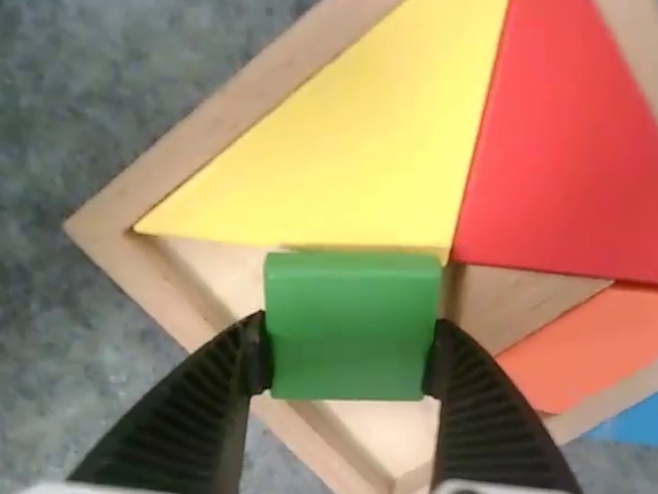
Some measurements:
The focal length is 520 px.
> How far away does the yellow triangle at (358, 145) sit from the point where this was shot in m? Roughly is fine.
0.11 metres
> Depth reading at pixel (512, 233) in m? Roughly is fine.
0.11 metres
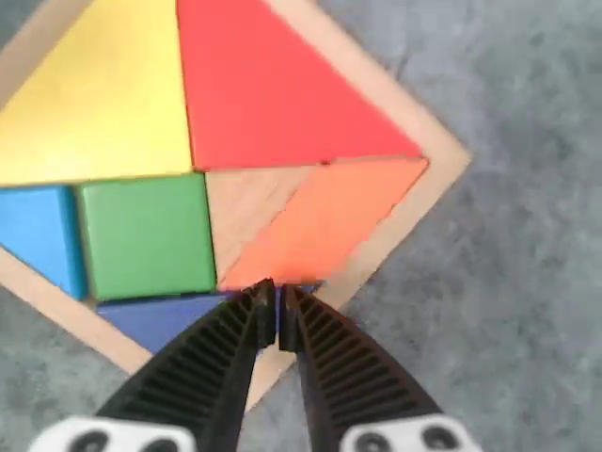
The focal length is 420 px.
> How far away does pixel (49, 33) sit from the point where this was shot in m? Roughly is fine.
0.11 metres
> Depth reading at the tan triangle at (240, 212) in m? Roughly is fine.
0.13 metres
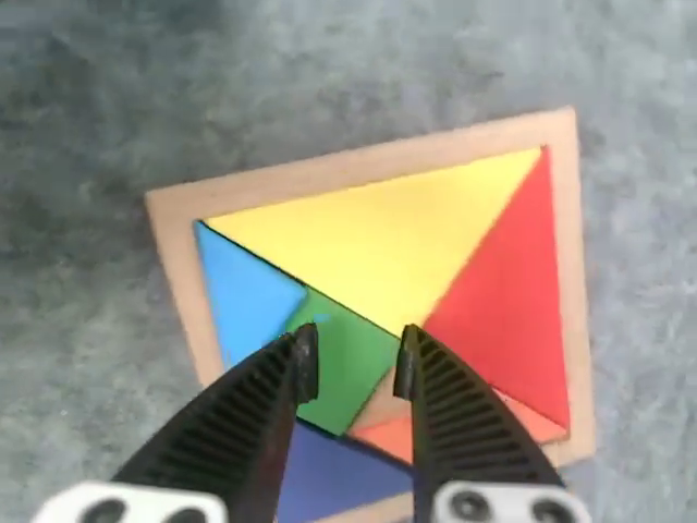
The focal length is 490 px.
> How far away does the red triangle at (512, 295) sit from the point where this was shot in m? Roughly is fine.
0.15 metres
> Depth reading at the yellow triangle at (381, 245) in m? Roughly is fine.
0.14 metres
